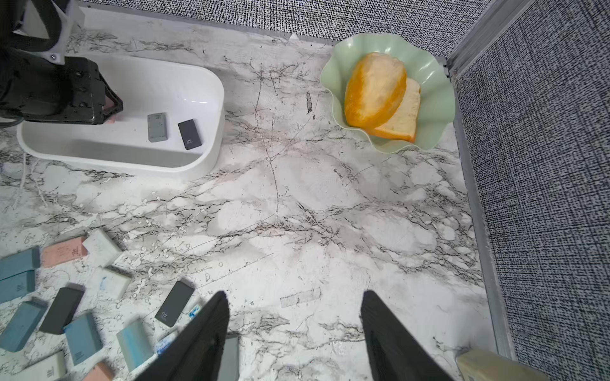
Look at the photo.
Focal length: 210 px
Estimate the distance between the camera and the pale matte rectangular eraser at 100,246.
Options: 130.9 centimeters | 28.7 centimeters | 279.7 centimeters | 61.3 centimeters
Answer: 28.7 centimeters
What's the real length of the pale matte rectangular eraser at 100,246, longest dimension?
Options: 8.7 centimeters | 5.0 centimeters | 15.2 centimeters
Answer: 5.0 centimeters
Need depth of the green dish from the camera.
Options: 36.9 centimeters | 24.9 centimeters
Answer: 36.9 centimeters
How far apart, point to point, are the green dish at 437,107 and the blue eraser at 81,331?
Options: 93.5 centimeters | 58.8 centimeters
Answer: 58.8 centimeters
